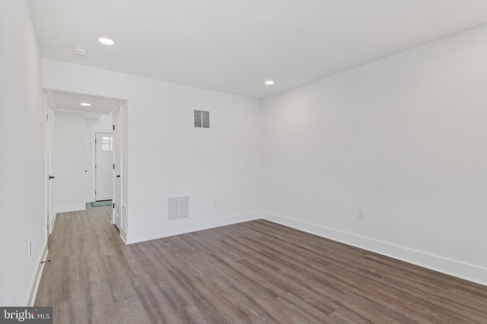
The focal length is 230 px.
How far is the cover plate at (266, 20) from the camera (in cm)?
211.2
